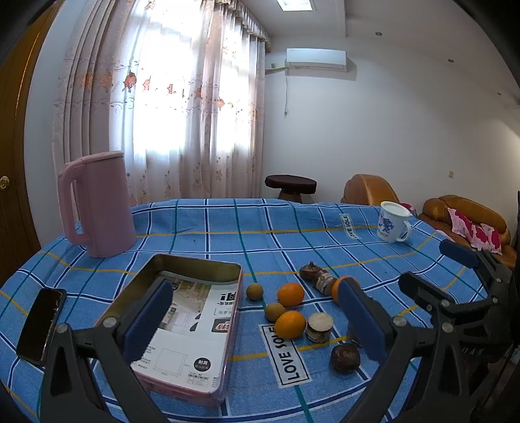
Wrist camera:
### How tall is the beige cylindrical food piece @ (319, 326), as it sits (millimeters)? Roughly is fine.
27 mm

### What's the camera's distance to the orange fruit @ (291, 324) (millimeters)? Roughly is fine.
211 mm

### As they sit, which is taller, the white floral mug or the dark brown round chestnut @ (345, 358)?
the white floral mug

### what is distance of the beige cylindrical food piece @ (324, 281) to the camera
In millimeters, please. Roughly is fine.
287 mm

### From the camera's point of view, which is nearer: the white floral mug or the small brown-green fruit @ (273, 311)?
the small brown-green fruit

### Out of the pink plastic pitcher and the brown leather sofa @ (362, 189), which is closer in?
the pink plastic pitcher

